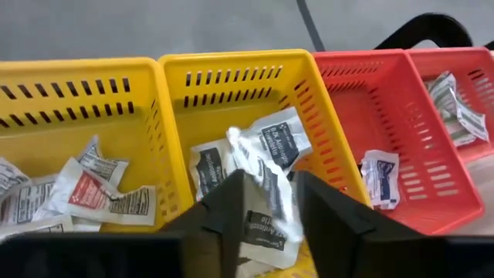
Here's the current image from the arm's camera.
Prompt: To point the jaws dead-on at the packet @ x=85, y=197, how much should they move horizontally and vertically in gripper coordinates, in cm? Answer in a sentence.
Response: The alignment correction needed for the packet @ x=85, y=197 in the gripper's frame is 10.7 cm left and 2.6 cm down.

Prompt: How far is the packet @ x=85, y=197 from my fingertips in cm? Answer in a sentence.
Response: The packet @ x=85, y=197 is located 11.4 cm from the end effector's fingertips.

